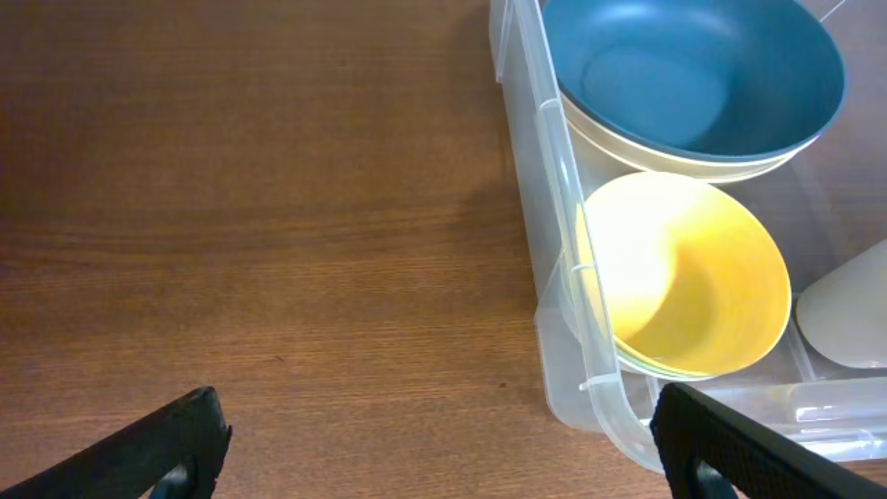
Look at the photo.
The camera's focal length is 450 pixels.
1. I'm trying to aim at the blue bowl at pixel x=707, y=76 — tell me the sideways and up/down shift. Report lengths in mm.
Right 213 millimetres, then up 40 millimetres.
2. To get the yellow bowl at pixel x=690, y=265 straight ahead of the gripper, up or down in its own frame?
Down.
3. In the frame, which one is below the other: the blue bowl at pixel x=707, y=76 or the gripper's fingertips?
The gripper's fingertips.
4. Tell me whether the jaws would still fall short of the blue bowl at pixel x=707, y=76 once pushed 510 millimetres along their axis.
No.
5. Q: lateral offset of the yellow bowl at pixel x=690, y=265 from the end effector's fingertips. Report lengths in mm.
Right 165 millimetres.
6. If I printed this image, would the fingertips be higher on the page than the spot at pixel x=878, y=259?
No.
